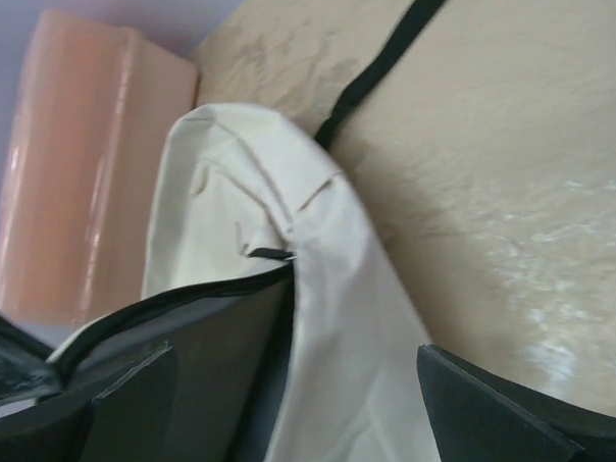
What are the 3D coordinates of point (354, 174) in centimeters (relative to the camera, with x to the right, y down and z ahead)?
(3.9, -4.7, 37.5)

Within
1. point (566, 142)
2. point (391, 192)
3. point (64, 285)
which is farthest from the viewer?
point (64, 285)

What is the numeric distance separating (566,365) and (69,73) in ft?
1.999

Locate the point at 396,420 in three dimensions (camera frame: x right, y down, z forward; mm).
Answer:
(52, 111, 256)

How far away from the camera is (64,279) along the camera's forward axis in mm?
581

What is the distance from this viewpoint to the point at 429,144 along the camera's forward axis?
31.8 cm

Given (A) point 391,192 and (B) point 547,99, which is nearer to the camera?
(B) point 547,99

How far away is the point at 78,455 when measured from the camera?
0.253ft

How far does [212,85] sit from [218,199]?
0.887 feet

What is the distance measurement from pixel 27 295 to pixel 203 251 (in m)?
0.270

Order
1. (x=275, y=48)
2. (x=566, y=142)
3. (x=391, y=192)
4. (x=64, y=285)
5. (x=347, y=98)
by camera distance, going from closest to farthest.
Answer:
1. (x=566, y=142)
2. (x=391, y=192)
3. (x=347, y=98)
4. (x=275, y=48)
5. (x=64, y=285)

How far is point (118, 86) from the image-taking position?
0.588 meters

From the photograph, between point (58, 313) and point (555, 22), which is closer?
point (555, 22)

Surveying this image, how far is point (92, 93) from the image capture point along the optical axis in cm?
57.4

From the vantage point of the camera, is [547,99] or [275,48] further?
[275,48]

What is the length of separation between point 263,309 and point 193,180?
24.3cm

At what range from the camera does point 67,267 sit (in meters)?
0.581

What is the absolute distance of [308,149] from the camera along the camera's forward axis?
32.0 cm

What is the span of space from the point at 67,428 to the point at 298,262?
0.196m

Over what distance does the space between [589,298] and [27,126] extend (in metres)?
0.611

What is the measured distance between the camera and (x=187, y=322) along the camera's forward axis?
0.244 meters

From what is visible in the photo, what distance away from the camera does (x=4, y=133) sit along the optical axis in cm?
75.5

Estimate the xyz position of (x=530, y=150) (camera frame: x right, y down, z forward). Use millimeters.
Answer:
(130, -47, 259)
